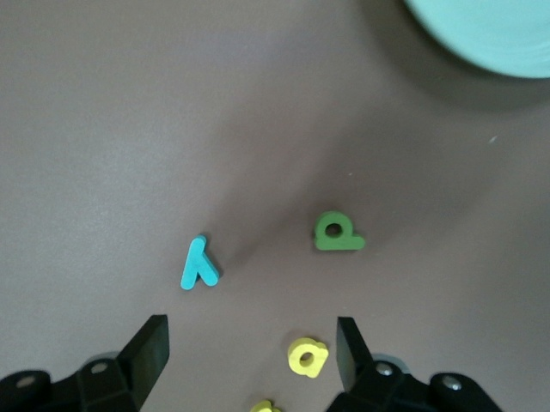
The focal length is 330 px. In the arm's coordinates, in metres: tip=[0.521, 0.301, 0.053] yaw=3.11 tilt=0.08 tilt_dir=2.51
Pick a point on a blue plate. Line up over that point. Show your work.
Blue plate: at (499, 34)
Going straight down, the gripper lands at: (254, 282)
Offset right in the picture ≈ 0.151 m
Offset up in the picture ≈ 0.155 m
Picture right, in the arm's axes = (cos(yaw), sin(yaw)) = (cos(3.11), sin(3.11)) = (-1.000, 0.032)
Picture up, in the arm's axes = (-sin(yaw), cos(yaw)) = (-0.032, -1.000)
Move = offset right × picture right + offset up × picture up = 0.151 × (-1.000, 0.032) + 0.155 × (-0.032, -1.000) = (-0.156, -0.150) m
New position = tip + move = (0.521, 0.301) + (-0.156, -0.150) = (0.365, 0.151) m
Distance to move = √((-0.156)² + (-0.150)²) = 0.216 m
Lined up before the move (within 0.02 m)? 0.216 ≥ 0.02, so no
